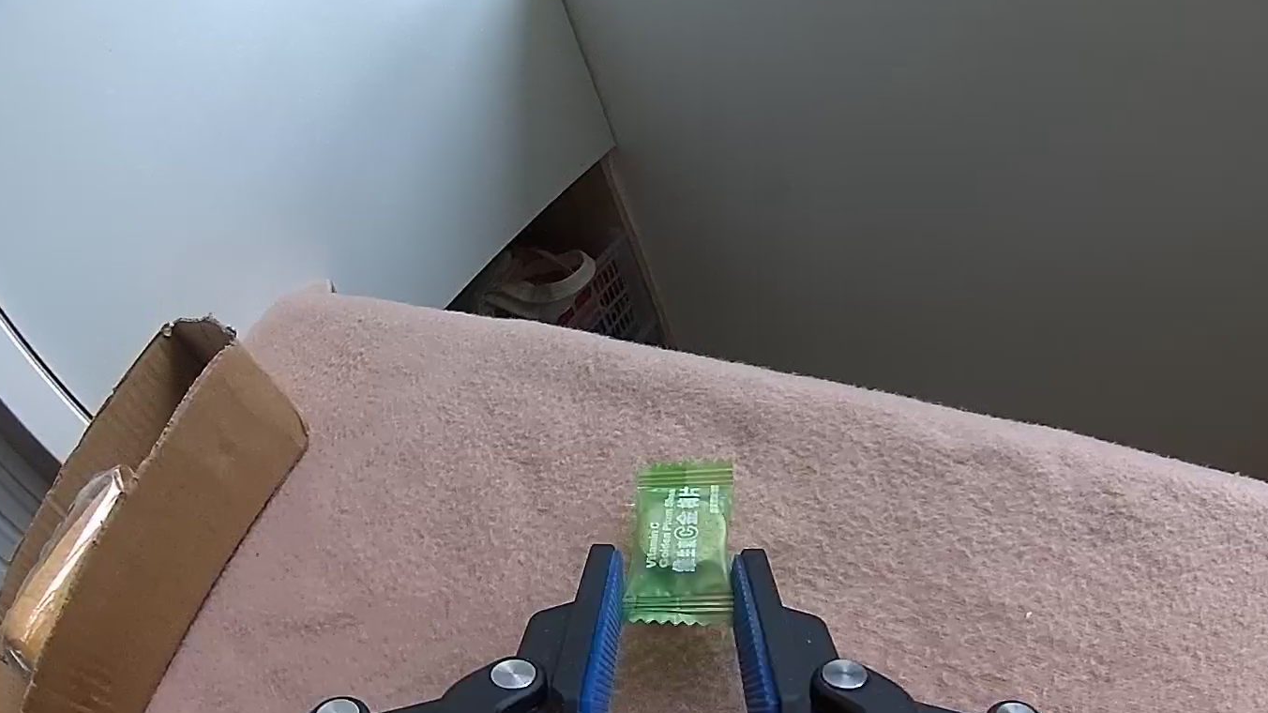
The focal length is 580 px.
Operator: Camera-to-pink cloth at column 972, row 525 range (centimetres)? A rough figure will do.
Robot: 13 cm
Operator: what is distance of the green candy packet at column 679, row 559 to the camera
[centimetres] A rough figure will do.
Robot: 14 cm
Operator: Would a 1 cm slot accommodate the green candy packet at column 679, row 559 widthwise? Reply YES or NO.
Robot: NO
